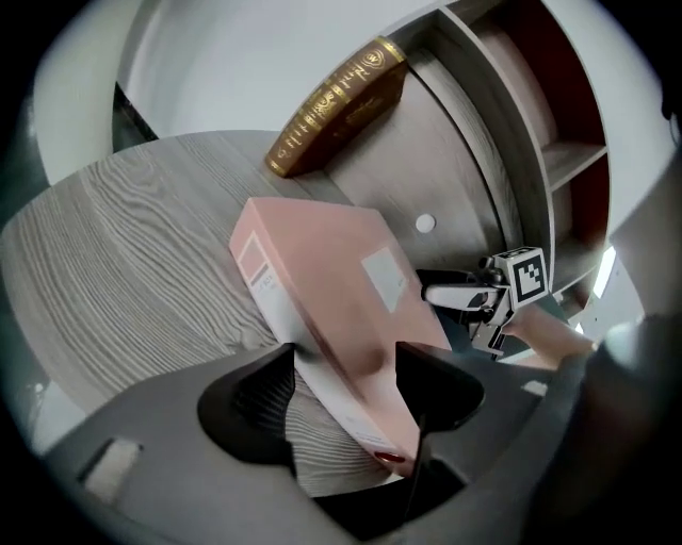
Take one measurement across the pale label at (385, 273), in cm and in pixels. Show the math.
Physical span ~ 5.7 cm
Opposite edges: (374, 253), (400, 300)
Span in pixels = sqrt((400 - 374)**2 + (300 - 253)**2) = 54 px
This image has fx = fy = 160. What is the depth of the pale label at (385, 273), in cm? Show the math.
Distance = focal length * physical span / span in pixels = 160 * 5.7 / 54 = 16.9 cm
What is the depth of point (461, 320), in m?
0.233
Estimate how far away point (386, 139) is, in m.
0.265
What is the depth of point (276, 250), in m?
0.087
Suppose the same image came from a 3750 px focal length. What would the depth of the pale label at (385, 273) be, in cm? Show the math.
Distance = focal length * physical span / span in pixels = 3750 * 5.7 / 54 = 395.8 cm
